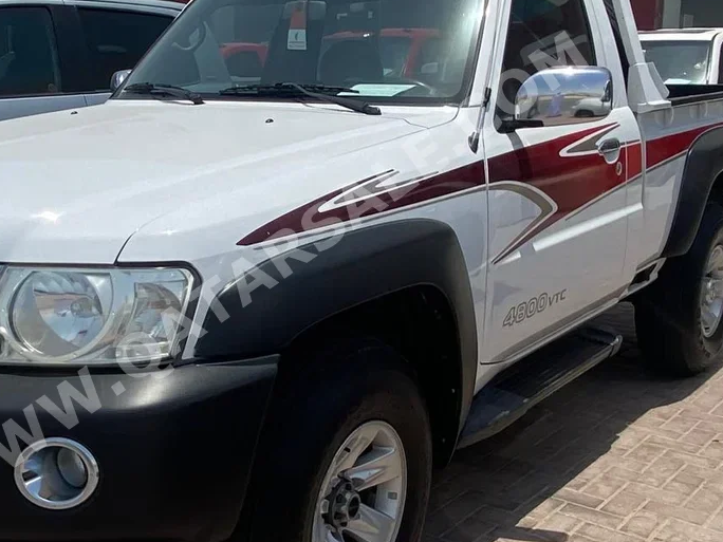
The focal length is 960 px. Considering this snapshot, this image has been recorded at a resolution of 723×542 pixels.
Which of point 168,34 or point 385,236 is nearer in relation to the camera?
point 385,236

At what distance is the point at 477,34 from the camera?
332cm

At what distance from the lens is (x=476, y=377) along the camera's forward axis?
3.19 metres

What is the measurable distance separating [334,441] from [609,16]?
106 inches

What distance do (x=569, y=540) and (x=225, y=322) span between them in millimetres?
1917

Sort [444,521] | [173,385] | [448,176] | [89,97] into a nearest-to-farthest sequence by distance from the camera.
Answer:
[173,385] < [448,176] < [444,521] < [89,97]

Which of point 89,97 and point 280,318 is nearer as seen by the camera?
point 280,318

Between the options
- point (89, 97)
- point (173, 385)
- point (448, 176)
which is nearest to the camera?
point (173, 385)

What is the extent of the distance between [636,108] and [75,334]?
296 centimetres

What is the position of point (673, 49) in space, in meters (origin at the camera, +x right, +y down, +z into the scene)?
(3.14, -2.25, 10.07)

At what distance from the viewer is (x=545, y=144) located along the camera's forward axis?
3.48m

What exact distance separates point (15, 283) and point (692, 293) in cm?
378

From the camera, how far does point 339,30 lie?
3.57 meters

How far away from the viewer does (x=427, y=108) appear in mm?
3161

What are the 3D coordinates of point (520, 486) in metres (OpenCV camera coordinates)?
(0.63, 0.87, 3.97)

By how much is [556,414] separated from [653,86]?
5.30ft

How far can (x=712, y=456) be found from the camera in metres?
4.33

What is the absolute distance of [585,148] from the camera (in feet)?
12.4

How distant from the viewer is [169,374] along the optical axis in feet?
6.88

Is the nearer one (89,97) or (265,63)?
(265,63)

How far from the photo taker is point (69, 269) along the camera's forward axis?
212cm

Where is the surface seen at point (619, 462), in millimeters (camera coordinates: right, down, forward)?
(1095, 818, 4243)

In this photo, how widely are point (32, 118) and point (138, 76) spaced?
522mm
